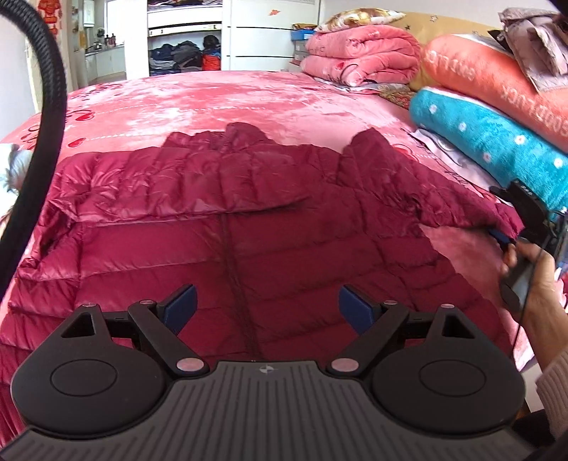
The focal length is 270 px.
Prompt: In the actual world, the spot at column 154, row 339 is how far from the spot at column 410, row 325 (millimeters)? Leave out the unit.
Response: 90

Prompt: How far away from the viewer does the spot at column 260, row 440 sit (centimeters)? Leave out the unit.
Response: 3.8

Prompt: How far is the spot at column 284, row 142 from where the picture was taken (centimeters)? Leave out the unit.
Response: 50.7

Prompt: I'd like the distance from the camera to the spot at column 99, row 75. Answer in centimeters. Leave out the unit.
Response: 373.7

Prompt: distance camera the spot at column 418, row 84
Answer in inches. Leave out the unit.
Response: 39.7

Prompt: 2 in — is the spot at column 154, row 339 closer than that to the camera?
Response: No

